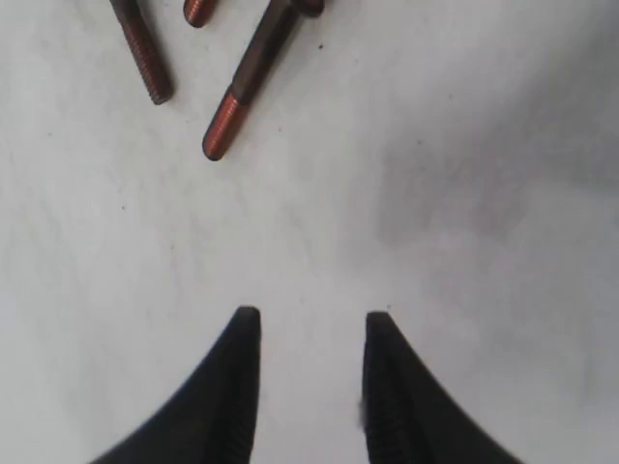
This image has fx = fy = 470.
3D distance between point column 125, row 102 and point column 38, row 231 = 11.2 centimetres
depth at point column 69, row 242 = 25.6 centimetres
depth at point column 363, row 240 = 16.2 centimetres
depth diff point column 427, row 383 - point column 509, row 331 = -4.8 centimetres
